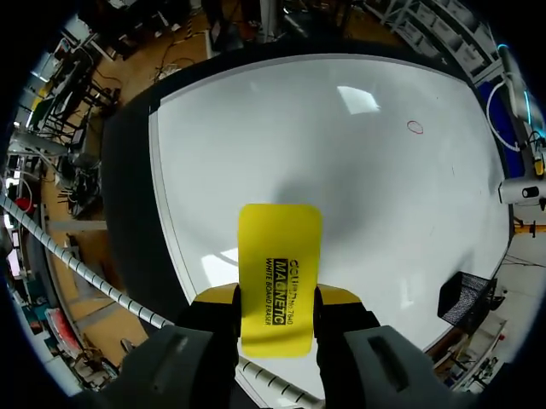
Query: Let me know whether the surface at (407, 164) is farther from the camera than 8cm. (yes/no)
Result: Yes
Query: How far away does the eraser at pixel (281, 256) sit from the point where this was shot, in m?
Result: 0.094m
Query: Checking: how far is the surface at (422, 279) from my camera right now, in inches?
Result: 7.4in
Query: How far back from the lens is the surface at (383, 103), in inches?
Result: 7.8in
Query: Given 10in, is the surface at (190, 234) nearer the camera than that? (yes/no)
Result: Yes
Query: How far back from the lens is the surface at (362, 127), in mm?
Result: 196mm
